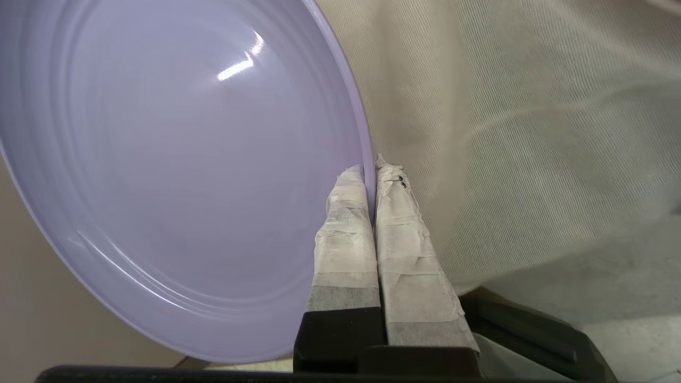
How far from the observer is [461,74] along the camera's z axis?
14.2cm

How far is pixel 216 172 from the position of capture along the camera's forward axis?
0.18 metres

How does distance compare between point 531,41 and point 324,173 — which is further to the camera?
point 324,173

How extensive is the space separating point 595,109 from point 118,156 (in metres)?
0.22

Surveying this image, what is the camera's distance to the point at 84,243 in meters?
0.20

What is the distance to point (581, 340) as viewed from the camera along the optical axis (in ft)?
1.64

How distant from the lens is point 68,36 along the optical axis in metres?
0.16

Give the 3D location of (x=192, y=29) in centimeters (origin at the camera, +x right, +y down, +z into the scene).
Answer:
(-6.5, -7.1, 14.9)

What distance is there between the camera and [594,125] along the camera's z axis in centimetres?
12.7

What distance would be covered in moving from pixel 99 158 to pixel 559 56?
8.79 inches

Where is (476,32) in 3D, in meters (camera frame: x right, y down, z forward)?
(0.053, -0.063, 0.133)

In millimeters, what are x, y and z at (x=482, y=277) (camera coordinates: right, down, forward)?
(76, 46, 184)

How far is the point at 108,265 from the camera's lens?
0.20m

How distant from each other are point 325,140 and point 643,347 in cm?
70.6

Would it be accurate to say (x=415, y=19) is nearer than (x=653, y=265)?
Yes

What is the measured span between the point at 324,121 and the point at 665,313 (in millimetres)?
682

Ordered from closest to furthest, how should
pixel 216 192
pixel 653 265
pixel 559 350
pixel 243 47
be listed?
1. pixel 243 47
2. pixel 216 192
3. pixel 559 350
4. pixel 653 265

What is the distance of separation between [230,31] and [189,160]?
0.228ft

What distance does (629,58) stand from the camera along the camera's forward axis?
0.11m

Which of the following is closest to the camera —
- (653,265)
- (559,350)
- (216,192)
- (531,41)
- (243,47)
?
(531,41)

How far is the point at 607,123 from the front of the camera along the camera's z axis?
0.12 m

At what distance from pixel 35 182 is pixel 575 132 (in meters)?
0.26

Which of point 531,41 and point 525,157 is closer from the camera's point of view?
point 531,41
